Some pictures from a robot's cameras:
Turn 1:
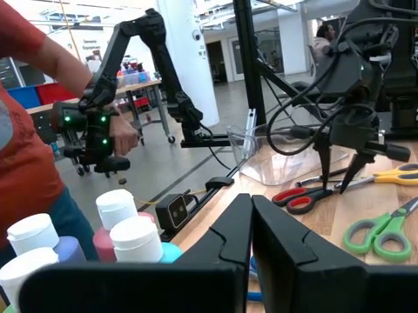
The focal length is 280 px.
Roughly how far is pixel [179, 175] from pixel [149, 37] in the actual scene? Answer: approximately 2.04 metres
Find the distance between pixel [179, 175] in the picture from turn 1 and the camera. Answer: approximately 2.71 metres
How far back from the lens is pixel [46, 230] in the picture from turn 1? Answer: approximately 0.21 metres
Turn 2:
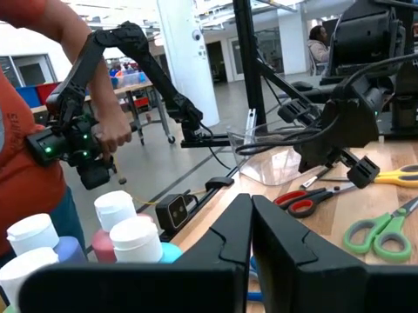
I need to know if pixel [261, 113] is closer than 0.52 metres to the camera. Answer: no
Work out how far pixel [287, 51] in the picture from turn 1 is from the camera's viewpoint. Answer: approximately 4.94 metres
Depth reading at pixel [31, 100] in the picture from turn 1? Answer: approximately 2.37 metres
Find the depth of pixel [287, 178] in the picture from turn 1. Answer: approximately 0.57 metres
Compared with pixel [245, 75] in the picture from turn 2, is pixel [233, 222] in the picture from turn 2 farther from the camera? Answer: no
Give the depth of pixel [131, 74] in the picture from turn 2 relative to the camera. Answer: approximately 3.55 metres
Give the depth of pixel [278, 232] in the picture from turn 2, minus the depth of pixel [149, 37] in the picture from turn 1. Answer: -0.66 metres
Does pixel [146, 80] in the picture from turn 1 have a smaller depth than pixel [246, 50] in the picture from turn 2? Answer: no
